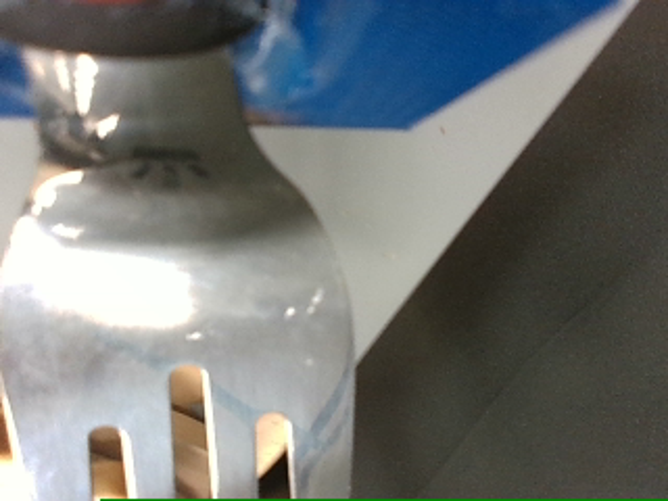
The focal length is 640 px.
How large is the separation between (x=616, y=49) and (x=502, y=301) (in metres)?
0.18

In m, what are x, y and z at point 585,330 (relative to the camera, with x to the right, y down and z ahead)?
(0.132, 0.046, 0.352)

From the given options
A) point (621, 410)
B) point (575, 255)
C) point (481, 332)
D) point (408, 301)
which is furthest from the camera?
point (408, 301)

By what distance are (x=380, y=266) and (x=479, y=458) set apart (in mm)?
197

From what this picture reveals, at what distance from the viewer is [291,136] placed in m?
0.19

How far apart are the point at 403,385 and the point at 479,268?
97mm

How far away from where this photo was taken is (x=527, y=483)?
0.35 metres

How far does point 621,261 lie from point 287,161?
0.762 ft

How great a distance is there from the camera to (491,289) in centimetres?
41.5

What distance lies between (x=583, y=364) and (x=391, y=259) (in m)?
0.17

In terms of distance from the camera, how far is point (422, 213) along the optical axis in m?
0.22

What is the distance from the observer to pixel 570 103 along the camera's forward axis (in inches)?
16.83

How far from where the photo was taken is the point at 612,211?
370 millimetres

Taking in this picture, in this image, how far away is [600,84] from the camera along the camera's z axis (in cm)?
41.4

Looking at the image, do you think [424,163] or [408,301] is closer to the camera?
[424,163]

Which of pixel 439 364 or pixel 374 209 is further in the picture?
pixel 439 364

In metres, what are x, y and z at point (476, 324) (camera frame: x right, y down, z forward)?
(0.086, 0.050, 0.413)

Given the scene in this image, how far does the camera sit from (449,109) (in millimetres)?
204

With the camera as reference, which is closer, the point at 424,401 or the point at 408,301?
the point at 424,401

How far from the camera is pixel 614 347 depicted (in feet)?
1.10

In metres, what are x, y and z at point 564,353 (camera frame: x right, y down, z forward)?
(0.122, 0.059, 0.356)

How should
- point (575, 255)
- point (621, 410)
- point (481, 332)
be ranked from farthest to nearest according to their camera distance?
1. point (481, 332)
2. point (575, 255)
3. point (621, 410)

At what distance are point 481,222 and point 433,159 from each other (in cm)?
24.6
